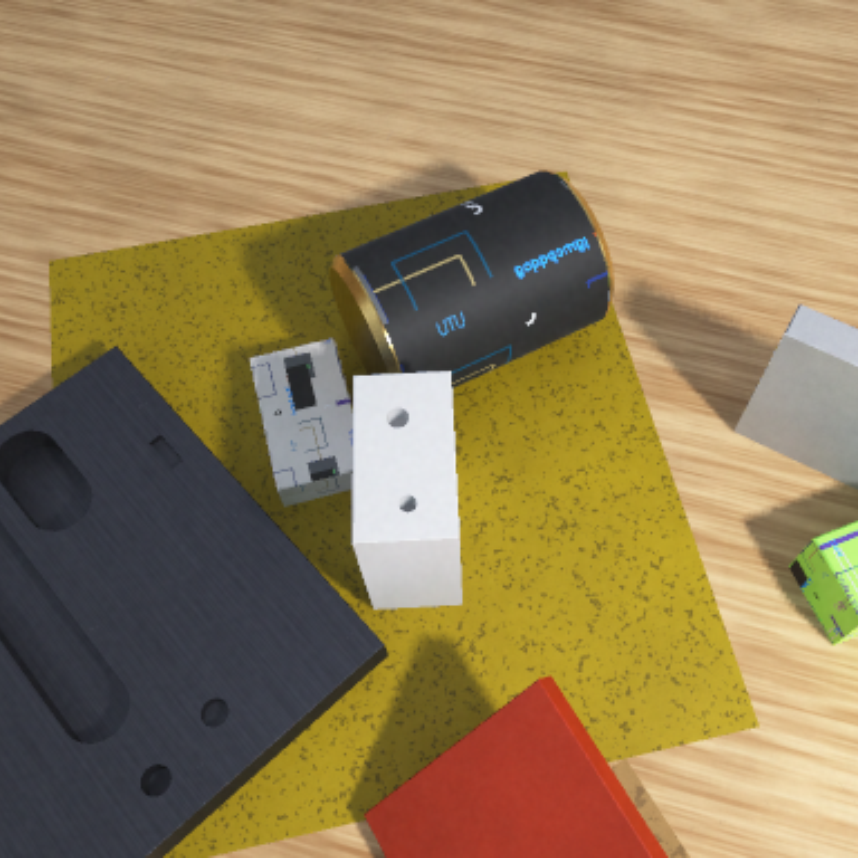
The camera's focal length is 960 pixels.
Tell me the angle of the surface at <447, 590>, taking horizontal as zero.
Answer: 90 degrees.
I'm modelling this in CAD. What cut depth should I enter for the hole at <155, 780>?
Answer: 0.01 m.
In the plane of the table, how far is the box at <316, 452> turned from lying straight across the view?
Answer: 75 degrees.
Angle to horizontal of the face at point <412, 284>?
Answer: 14 degrees.
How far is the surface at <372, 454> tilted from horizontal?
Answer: 0 degrees.
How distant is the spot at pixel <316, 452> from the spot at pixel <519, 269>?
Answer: 0.12 m.
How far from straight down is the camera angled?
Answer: 27 degrees.
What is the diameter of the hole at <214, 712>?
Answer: 0.01 m.
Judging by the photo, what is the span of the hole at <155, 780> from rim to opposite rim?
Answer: 0.01 m.
